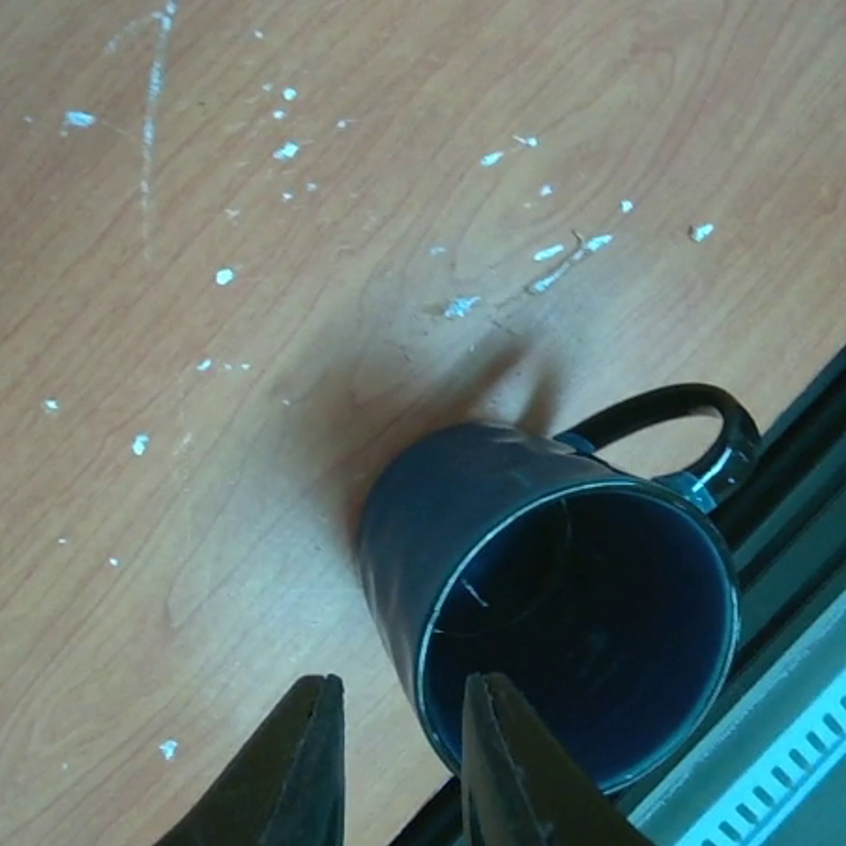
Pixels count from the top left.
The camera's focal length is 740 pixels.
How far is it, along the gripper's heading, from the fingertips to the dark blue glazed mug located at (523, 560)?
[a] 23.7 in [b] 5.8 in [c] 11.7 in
b
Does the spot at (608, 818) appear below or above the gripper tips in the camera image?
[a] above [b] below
b
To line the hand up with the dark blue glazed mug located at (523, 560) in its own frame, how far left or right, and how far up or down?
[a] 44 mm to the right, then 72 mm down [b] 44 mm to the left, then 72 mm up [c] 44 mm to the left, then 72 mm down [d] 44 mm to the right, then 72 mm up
a
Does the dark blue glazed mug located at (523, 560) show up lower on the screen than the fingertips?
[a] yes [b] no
b
